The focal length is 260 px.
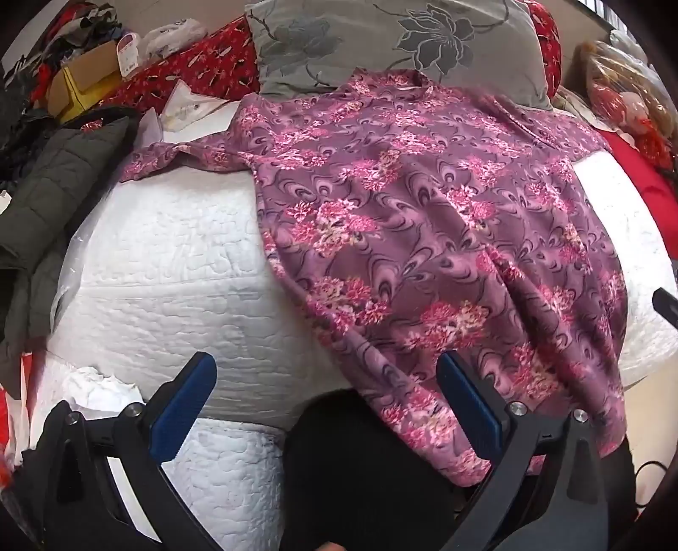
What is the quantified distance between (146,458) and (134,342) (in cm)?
18.1

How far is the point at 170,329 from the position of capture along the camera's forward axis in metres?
0.174

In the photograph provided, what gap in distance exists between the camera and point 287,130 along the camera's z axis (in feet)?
0.896

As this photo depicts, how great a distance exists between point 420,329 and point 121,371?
262mm

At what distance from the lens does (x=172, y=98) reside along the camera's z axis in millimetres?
416

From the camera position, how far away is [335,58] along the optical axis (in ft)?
1.009

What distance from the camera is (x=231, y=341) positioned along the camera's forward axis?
17.5cm

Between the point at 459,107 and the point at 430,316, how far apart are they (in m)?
0.325

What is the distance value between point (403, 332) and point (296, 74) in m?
0.413

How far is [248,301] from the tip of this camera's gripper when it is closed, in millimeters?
75

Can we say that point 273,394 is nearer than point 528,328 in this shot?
No

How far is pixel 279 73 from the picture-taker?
0.324 metres

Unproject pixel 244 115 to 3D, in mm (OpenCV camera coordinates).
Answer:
(-104, -199, 260)

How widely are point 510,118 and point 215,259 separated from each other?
41.4 centimetres

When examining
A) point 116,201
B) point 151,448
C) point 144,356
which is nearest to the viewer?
point 151,448

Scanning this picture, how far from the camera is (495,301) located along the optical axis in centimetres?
14.4

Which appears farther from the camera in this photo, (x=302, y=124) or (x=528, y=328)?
(x=302, y=124)

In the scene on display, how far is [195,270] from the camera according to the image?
0.181 meters

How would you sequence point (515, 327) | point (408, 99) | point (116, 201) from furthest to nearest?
point (408, 99), point (116, 201), point (515, 327)

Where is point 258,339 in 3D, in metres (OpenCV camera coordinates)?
(-0.051, 0.043, 0.175)

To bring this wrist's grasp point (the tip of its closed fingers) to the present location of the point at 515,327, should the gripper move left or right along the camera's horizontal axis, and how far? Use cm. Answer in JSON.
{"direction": "right", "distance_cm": 12.4}

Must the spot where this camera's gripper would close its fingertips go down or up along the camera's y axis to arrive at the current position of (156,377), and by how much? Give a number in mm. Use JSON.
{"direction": "down", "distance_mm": 49}

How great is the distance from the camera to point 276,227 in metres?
0.191

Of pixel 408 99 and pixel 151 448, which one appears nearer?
pixel 151 448

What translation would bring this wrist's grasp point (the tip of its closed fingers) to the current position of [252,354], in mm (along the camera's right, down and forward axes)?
(-56, 19, 45)

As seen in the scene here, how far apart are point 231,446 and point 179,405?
0.152 meters

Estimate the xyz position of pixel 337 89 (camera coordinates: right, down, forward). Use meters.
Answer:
(0.011, -0.275, 0.306)
